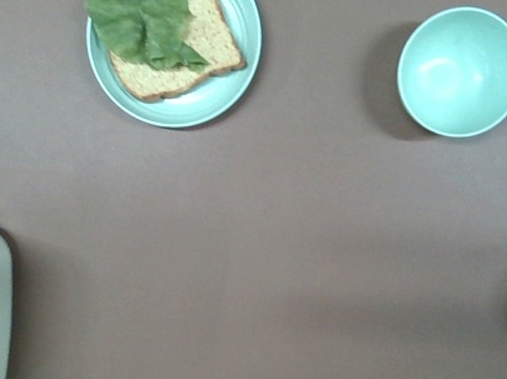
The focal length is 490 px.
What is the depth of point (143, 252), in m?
0.611
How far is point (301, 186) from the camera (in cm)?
59.2
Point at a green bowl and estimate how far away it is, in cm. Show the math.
Position in the image: (462, 61)
Endpoints: (461, 8), (461, 136)
Size in pixels = 136 - 8 = 128 px
Actual size ~ 13.6 cm
Distance from the camera = focal length * actual size / size in pixels = 490 * 13.6 / 128 = 52.1 cm
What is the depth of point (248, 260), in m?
0.608
